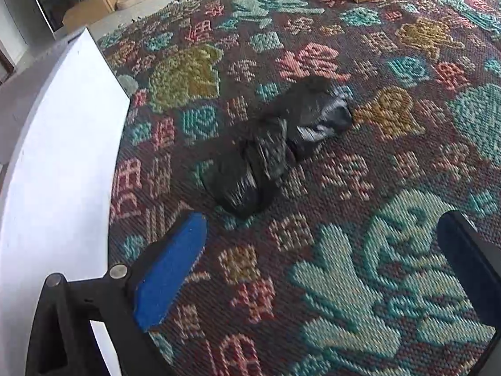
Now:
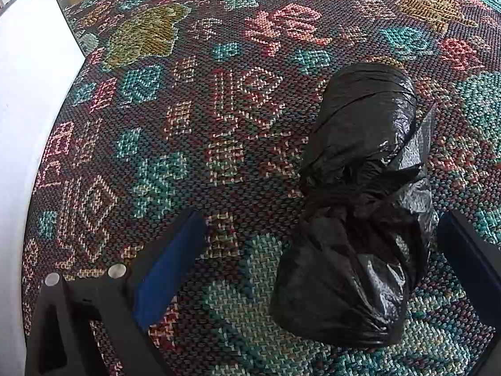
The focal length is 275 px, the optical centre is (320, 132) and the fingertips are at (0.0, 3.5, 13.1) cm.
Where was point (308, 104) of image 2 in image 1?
[343, 131]
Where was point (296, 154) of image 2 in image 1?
[341, 168]
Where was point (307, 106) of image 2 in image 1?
[342, 132]
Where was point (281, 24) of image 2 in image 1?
[307, 64]
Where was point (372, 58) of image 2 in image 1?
[383, 88]
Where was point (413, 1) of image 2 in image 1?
[409, 30]
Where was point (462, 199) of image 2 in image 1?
[457, 188]
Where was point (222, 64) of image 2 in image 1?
[269, 103]
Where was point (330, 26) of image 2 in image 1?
[347, 62]
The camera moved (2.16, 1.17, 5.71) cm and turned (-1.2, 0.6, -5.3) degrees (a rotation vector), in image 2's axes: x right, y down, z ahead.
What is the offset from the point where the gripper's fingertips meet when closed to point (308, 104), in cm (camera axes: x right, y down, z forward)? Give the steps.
Same point in image 1: (343, 131)
Lens distortion: small
Corrected for the turn = (343, 131) rotated by (1.2, -0.6, 5.3) degrees = (340, 127)
Shift in x = 340 − 308 = 32 px
Pixels from centre = 340 − 320 = 20 px
Depth = (focal length × move right − pixels from centre × move ahead) / shift = (275 × 2.16 − 20 × 5.71) / 32 = (594 − 114.2) / 32 = 479.8 / 32 = 15.0 cm
Right of the camera = (x − centre x) × depth / focal length = (308 − 320) × 15.0 / 275 = -0.7 cm
Down from the camera = (y − centre y) × depth / focal length = (104 − 132) × 15.0 / 275 = -1.5 cm
From the fingertips = (right, down, depth) − fingertips = (-0.7, -1.5, 15.0) − (0.0, 3.5, 13.1) = (-0.7, -5.0, 1.9) cm
Is that point where the fingertips would close? no
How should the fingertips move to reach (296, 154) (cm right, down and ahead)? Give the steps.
Same point in image 1: (341, 168)
Lens distortion: small
Corrected for the turn = (341, 168) rotated by (1.2, -0.6, 5.3) degrees = (335, 164)
Shift in x = 335 − 296 = 39 px
Pixels from centre = 335 − 320 = 15 px
Depth = (focal length × move right − pixels from centre × move ahead) / shift = (275 × 2.16 − 15 × 5.71) / 39 = (594 − 85.65) / 39 = 508.35 / 39 = 13.0 cm
Right of the camera = (x − centre x) × depth / focal length = (296 − 320) × 13.0 / 275 = -1.1 cm
Down from the camera = (y − centre y) × depth / focal length = (154 − 132) × 13.0 / 275 = 1.0 cm
From the fingertips = (right, down, depth) − fingertips = (-1.1, 1.0, 13.0) − (0.0, 3.5, 13.1) = (-1.1, -2.5, -0.1) cm
Is that point where the fingertips would close? no
